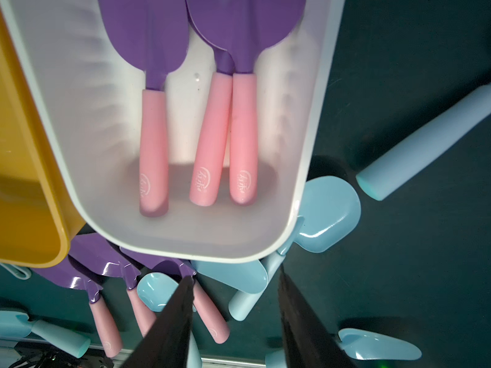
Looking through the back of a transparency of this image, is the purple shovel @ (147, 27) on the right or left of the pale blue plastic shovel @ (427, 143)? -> right
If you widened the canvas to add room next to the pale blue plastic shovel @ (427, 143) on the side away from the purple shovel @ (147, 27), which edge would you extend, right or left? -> right
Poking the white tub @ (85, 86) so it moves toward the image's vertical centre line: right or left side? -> left
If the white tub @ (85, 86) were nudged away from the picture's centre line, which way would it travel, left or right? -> left
